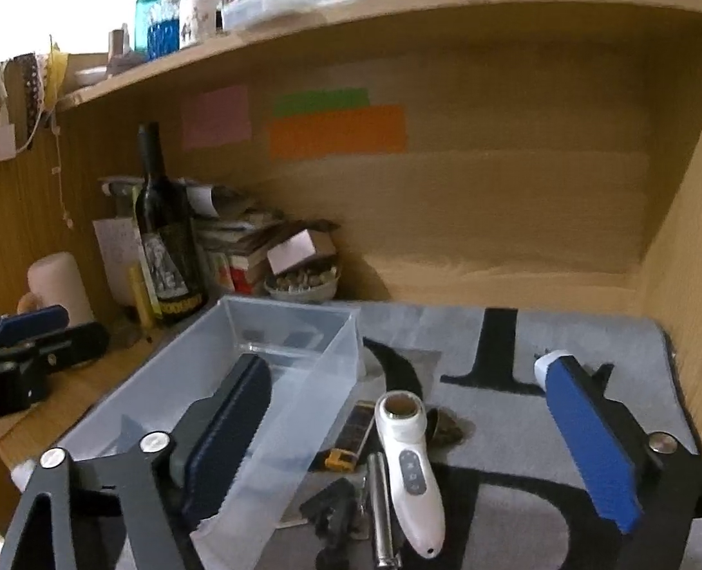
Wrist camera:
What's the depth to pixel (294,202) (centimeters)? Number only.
58.8
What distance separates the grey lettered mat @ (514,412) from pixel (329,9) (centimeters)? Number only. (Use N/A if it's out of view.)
37.3
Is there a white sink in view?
No
